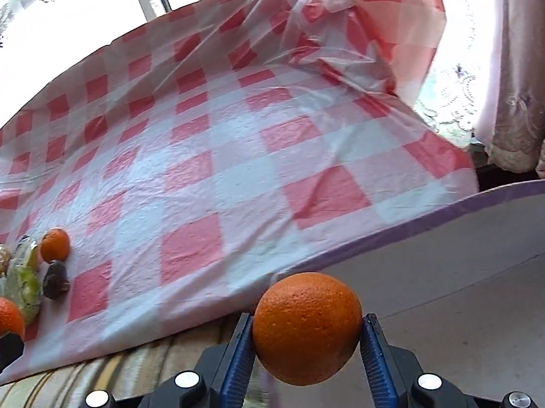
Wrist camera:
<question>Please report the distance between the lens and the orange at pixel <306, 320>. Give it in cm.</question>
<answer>9.9 cm.</answer>
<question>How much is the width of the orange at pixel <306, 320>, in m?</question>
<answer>0.038 m.</answer>
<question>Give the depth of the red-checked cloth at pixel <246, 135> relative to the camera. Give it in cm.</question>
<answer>31.8 cm.</answer>
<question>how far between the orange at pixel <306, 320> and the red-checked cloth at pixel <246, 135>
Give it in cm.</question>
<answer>27.2 cm.</answer>
